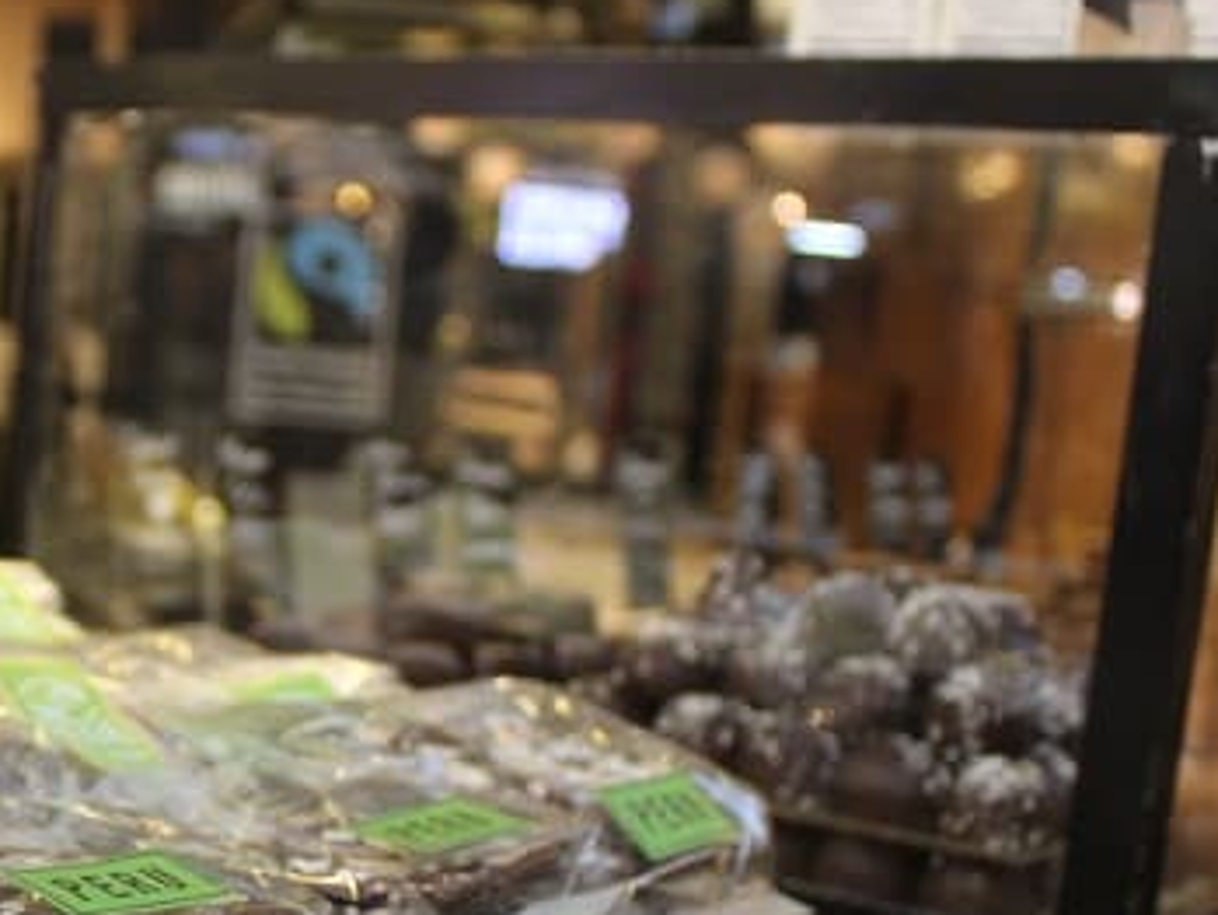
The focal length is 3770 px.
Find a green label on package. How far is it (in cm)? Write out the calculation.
Position in the image: (120, 885)
Edges: (12, 878), (235, 895)
Size in the image = √((235 − 12)² + (895 − 878)²) = 224 px
Real size ≈ 4.4 cm
Depth = focal length × real size ÷ size in the image = 3770 × 4.4 ÷ 224 = 74.1 cm
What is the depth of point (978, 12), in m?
1.014
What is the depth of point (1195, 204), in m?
0.929
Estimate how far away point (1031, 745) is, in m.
0.995
